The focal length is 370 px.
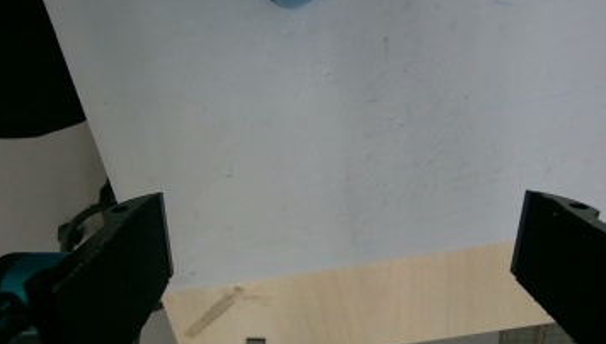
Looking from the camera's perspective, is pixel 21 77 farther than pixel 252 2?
Yes

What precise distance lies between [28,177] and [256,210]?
2.897 feet

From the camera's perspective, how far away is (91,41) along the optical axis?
0.886ft

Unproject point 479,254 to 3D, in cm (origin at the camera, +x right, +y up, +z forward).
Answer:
(16.3, -7.7, 34.0)

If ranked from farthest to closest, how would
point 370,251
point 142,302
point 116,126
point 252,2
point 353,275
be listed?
point 353,275, point 370,251, point 116,126, point 252,2, point 142,302

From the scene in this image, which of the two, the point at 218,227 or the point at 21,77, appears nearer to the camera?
the point at 218,227

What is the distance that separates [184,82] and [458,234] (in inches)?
10.14

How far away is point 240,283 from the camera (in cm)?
34.9

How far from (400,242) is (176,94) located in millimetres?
221

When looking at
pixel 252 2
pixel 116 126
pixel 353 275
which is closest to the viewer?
pixel 252 2

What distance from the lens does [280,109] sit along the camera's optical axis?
0.286 metres

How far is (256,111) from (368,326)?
0.238m

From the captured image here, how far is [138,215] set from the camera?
8.4 centimetres

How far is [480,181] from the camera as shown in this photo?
0.305 metres

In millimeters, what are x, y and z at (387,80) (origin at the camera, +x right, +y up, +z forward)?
(63, 69, 281)

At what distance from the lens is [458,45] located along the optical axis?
0.275 meters

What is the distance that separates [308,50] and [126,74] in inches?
5.41

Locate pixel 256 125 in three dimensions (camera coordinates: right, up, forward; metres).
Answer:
(-0.037, 0.036, 0.289)

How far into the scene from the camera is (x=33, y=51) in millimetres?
329

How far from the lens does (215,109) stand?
0.937 ft

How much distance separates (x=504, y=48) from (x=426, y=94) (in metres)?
0.064

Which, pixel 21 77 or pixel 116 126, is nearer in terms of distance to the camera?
pixel 116 126

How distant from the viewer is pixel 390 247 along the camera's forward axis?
0.321m
